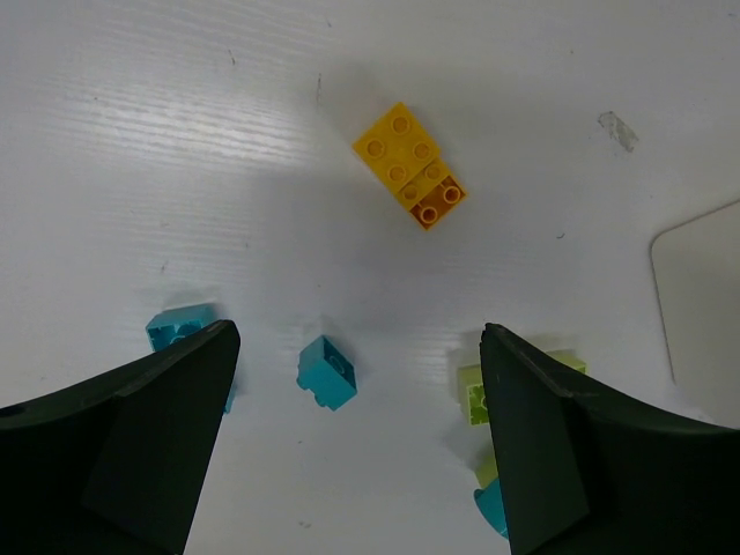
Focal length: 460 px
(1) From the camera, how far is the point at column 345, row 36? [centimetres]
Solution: Close to 23 centimetres.
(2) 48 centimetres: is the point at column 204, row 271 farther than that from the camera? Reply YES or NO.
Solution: NO.
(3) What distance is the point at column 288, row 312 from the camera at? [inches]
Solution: 11 inches from the camera.
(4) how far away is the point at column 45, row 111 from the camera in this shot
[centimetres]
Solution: The depth is 23 centimetres.
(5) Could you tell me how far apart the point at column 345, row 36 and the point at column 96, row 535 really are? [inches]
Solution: They're about 9 inches apart.
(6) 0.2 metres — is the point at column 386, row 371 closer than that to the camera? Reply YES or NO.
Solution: NO.
